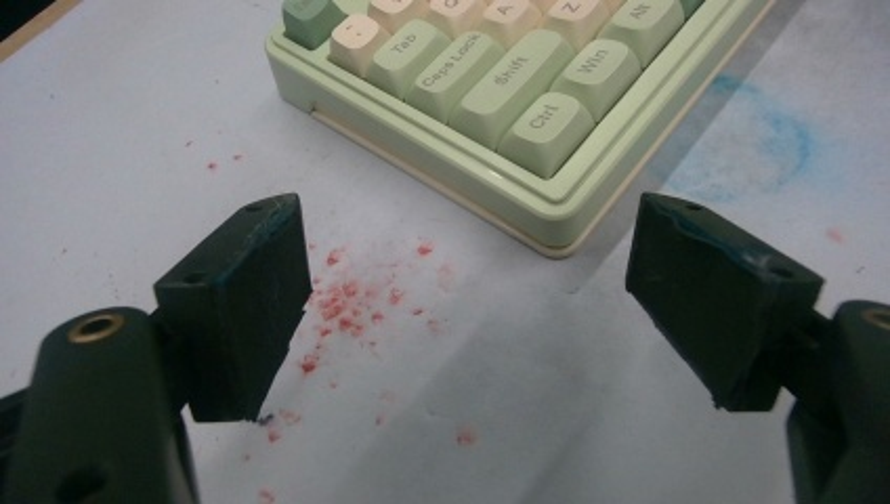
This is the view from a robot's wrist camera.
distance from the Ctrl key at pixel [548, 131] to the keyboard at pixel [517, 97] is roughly 1.6 cm
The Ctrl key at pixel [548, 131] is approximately 2.2 cm in width.
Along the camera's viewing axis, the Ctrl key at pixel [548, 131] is 12.0 cm out.
